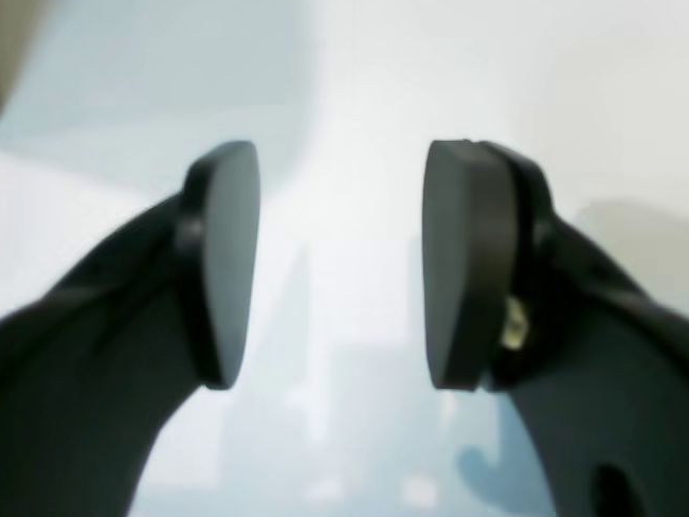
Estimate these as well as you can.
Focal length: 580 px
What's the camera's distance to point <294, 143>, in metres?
about 0.210 m
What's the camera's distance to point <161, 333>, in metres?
about 0.089 m
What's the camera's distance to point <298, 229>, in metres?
about 0.210 m
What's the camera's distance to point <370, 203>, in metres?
about 0.200 m
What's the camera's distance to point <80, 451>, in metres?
about 0.073 m
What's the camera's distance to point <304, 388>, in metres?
about 0.210 m
